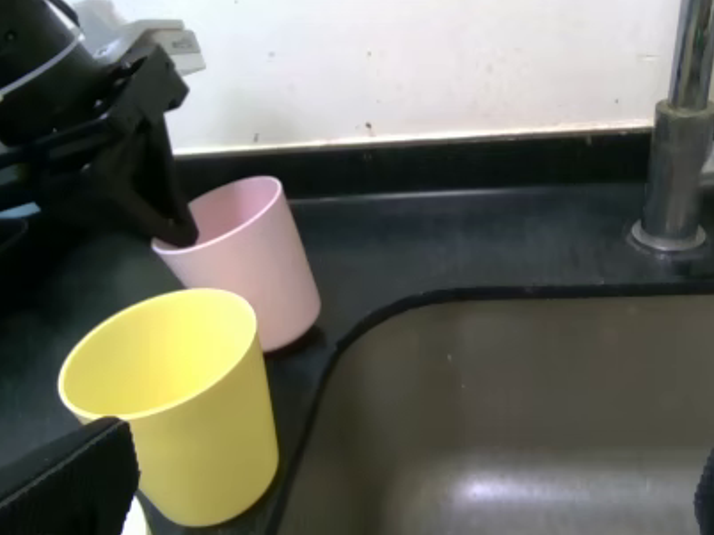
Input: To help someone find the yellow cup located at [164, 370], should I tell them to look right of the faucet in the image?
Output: no
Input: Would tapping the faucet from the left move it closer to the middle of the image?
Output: no
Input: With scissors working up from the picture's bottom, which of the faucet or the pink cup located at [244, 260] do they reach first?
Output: the pink cup
